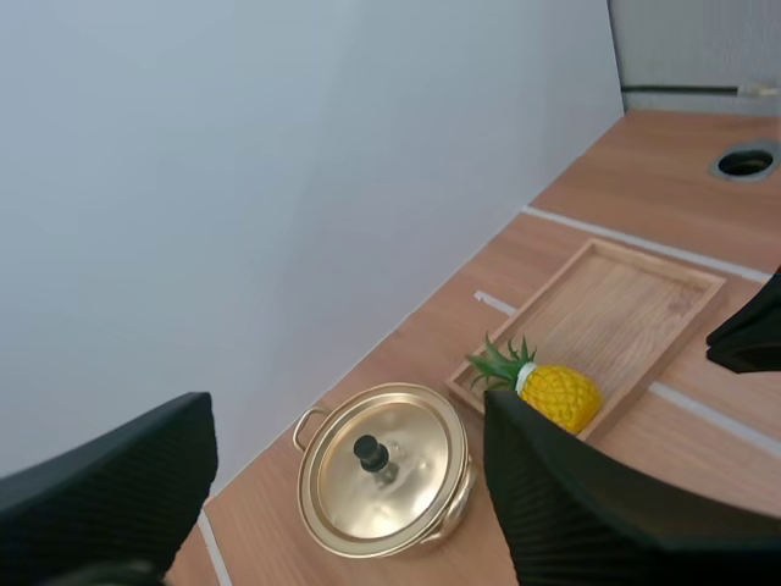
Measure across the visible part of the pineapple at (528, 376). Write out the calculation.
Physical span ≈ 12.2 cm
Edge pixels: (483, 355), (598, 410)
Apparent span = sqrt((598 - 483)^2 + (410 - 355)^2) = 127 px
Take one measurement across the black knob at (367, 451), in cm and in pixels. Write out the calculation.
Physical span ≈ 3.5 cm
Edge pixels: (356, 440), (383, 467)
Apparent span = sqrt((383 - 356)^2 + (467 - 440)^2) = 38 px
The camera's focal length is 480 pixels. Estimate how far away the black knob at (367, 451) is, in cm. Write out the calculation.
Depth = focal length * physical span / apparent span = 480 * 3.5 / 38 = 44.2 cm
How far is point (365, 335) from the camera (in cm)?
64.1
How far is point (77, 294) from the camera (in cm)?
42.6
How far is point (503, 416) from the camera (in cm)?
9.9
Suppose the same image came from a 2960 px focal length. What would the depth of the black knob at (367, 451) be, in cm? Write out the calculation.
Depth = focal length * physical span / apparent span = 2960 * 3.5 / 38 = 272.6 cm
